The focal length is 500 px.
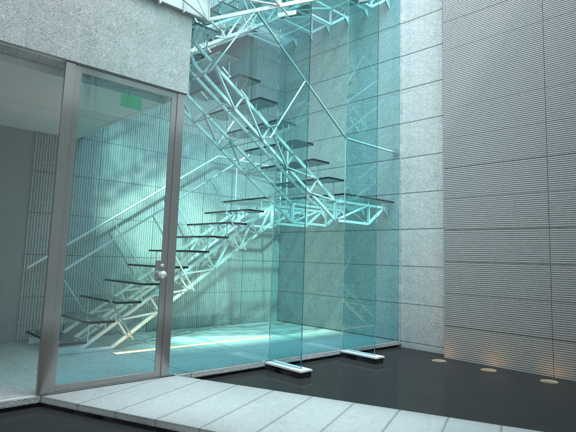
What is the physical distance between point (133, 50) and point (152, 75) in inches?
8.1

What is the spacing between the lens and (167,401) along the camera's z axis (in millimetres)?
2882

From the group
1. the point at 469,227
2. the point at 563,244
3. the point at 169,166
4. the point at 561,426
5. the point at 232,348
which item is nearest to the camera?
the point at 561,426

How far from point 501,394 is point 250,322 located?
6.32ft

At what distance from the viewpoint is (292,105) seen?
4.26m

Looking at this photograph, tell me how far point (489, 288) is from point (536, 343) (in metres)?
0.60

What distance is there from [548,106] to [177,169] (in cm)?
324

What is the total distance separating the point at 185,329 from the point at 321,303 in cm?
145

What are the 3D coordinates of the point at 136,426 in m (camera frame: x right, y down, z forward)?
(-0.80, 1.20, 2.62)

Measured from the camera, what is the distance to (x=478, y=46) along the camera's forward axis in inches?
194

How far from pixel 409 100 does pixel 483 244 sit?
1896 millimetres

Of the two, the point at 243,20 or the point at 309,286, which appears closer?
the point at 243,20

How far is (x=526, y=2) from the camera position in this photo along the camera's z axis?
15.2 feet

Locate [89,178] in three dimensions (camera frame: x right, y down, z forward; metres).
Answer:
(-1.28, -0.13, 3.22)

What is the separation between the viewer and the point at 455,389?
363 centimetres

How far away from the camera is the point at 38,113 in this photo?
13.9ft

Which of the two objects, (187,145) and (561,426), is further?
(187,145)

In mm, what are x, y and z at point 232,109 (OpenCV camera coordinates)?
(-455, -721, 4052)

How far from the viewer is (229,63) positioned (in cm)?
406

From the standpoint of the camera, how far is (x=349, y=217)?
4.89 metres

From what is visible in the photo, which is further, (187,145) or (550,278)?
(550,278)

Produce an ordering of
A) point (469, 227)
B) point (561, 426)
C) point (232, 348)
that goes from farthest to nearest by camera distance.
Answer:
point (469, 227), point (232, 348), point (561, 426)

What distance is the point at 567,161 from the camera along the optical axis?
13.9 ft
